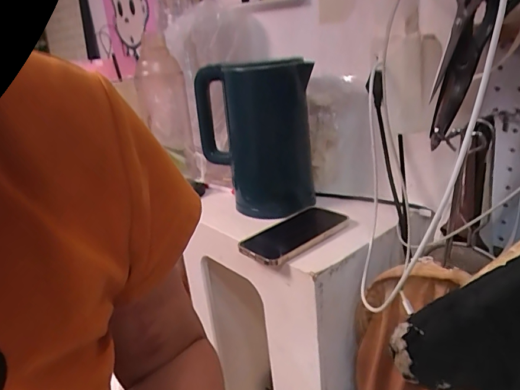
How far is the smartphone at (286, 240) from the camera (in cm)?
58.2
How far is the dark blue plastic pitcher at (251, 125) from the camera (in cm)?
67.7
